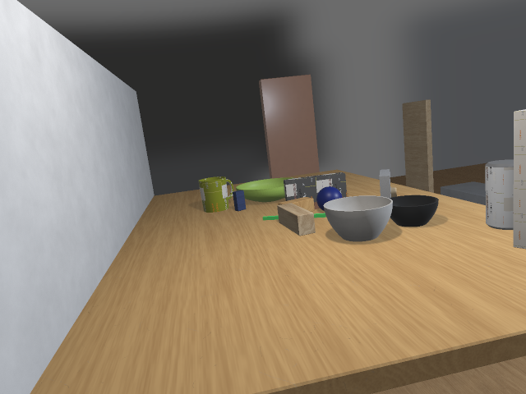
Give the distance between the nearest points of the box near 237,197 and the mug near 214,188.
0.040 meters.
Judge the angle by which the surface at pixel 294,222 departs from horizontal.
90 degrees.
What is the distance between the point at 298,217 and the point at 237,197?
0.354 meters.
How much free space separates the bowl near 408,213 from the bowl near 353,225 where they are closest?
0.013 meters.
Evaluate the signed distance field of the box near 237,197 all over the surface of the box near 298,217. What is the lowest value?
0.220 meters.
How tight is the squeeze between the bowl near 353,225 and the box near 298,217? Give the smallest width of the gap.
0.036 meters.
